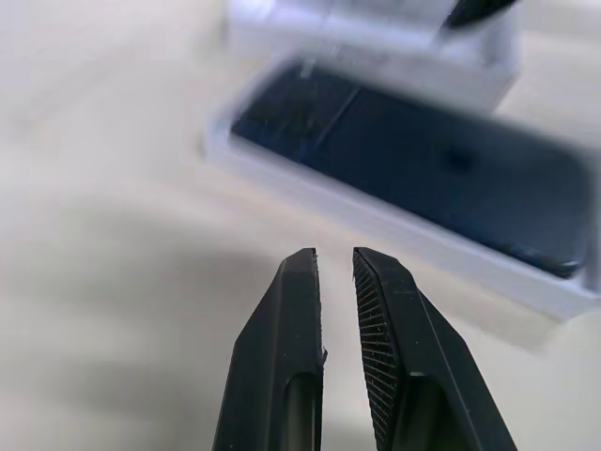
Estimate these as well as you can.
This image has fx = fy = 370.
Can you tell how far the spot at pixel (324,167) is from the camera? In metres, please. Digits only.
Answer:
0.137
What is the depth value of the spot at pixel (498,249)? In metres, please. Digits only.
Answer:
0.121
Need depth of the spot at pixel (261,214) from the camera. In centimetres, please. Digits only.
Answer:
13.9
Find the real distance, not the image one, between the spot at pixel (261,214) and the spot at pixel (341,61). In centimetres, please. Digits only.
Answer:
9.1
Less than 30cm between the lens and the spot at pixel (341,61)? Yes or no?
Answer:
Yes.
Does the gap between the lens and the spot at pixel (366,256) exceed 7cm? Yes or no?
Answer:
Yes.
